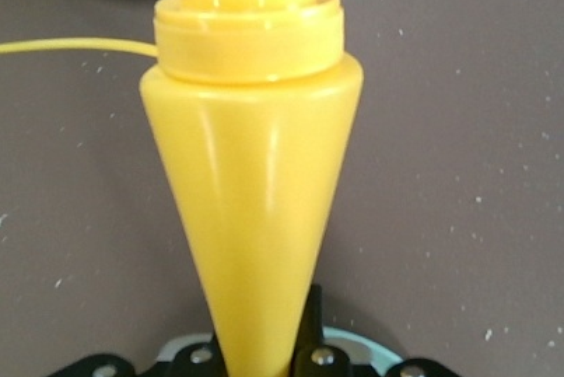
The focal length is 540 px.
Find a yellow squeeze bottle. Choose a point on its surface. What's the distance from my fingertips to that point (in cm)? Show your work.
Where the fingertips would meet: pixel (278, 317), depth: about 16.4 cm
Yellow squeeze bottle: pixel (249, 93), depth: about 9.8 cm
Forward = object depth - fingertip depth = 9.8 - 16.4 = -6.6 cm
Right of the fingertips: about -0.1 cm
Down from the fingertips: about -6.5 cm
Total distance = sqrt(forward^2 + right^2 + down^2) = sqrt((-6.6)^2 + (-0.1)^2 + (-6.5)^2) = 9.3 cm
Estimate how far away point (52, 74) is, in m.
0.32
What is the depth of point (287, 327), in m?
0.12
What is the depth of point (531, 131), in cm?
32.2
